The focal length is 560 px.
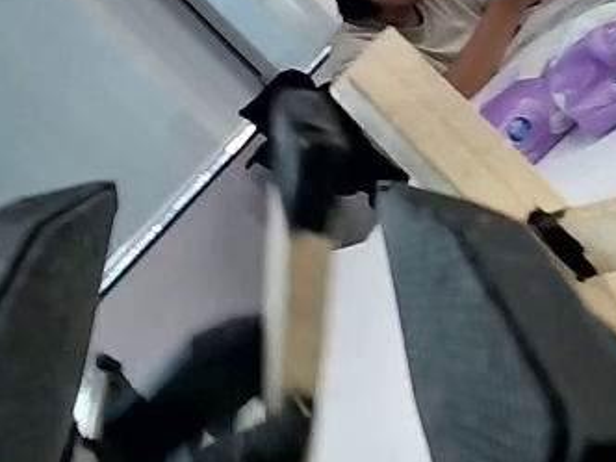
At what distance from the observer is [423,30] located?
1.257 meters

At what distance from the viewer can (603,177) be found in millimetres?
519

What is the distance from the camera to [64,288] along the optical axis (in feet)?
0.245

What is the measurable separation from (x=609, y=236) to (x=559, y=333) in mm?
165

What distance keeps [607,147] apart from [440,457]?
1.797ft

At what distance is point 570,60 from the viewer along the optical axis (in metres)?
0.578

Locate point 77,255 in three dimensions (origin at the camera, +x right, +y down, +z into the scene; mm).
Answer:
(-33, 4, 79)

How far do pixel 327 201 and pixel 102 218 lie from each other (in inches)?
2.93

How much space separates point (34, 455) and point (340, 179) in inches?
4.15

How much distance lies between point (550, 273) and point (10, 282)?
62 mm

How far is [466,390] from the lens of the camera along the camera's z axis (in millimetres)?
70

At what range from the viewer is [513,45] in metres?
1.094

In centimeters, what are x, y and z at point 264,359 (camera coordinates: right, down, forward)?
(-1.5, 4.1, 18.7)

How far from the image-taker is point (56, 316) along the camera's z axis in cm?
7.3

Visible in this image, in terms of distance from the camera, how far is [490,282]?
66mm

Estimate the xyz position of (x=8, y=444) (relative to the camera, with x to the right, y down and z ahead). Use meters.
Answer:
(-0.034, 0.024, 0.062)

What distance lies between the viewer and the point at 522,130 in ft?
2.072
